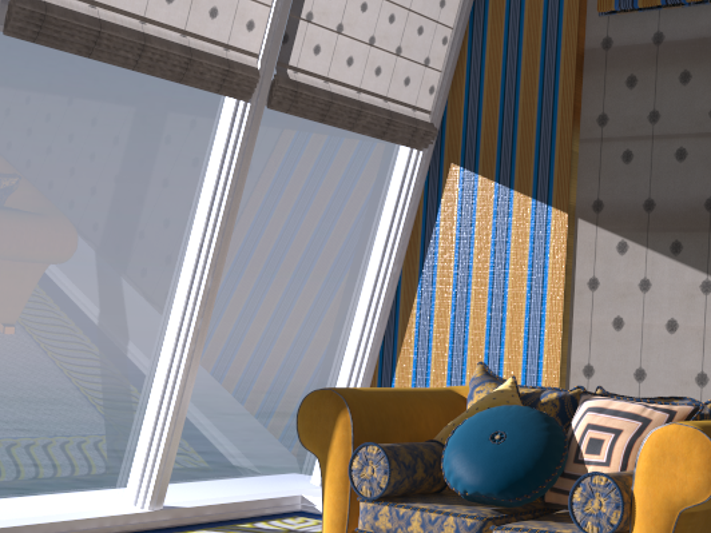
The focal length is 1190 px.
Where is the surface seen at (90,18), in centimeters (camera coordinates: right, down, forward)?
(-110, -104, 515)

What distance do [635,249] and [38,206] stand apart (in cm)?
2367

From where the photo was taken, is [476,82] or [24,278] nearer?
[476,82]

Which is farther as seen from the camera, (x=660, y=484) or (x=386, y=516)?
(x=386, y=516)

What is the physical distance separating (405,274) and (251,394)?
80.7ft

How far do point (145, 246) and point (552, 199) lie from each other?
78.1 feet

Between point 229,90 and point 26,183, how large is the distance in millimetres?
23248

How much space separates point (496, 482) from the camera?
165 inches

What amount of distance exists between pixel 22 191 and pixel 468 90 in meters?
22.5

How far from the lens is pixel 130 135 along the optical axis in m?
29.3

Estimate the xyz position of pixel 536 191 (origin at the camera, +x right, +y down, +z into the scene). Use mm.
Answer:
(1015, -421, 6600)

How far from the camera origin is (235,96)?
19.2ft

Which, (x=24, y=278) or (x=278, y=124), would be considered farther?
(x=278, y=124)

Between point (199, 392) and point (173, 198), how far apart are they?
4927 mm

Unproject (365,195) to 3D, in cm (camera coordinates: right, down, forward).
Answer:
(29, -194, 3263)

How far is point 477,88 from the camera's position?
6.92 m

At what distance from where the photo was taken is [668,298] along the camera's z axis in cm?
606

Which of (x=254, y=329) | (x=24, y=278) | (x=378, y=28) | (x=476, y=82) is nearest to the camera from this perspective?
(x=378, y=28)

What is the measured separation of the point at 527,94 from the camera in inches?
264

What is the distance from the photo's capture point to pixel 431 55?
22.6ft

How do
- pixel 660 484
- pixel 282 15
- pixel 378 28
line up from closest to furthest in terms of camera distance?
pixel 660 484 → pixel 282 15 → pixel 378 28

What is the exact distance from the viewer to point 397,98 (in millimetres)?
6760

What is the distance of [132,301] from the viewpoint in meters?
29.4
